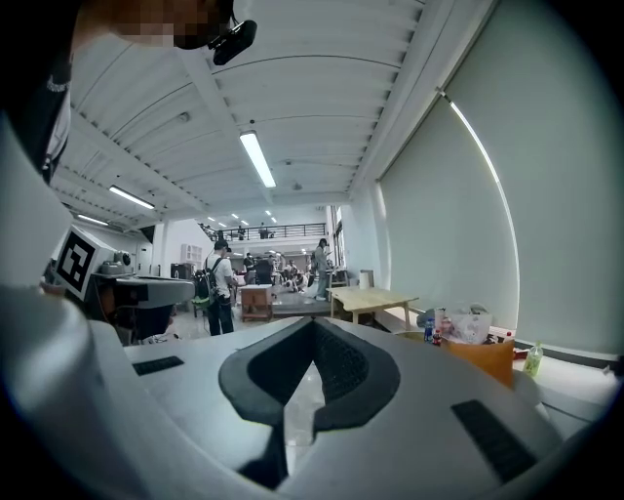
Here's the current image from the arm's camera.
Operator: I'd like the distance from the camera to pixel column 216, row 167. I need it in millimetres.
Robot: 2156 millimetres.
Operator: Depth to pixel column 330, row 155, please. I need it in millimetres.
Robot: 2226 millimetres.
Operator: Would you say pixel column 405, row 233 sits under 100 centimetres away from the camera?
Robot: Nope.
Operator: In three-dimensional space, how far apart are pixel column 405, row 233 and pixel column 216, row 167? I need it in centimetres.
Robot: 318.2 centimetres.
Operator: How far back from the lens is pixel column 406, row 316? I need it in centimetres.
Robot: 133.5 centimetres.
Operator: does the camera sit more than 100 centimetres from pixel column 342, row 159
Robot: Yep.
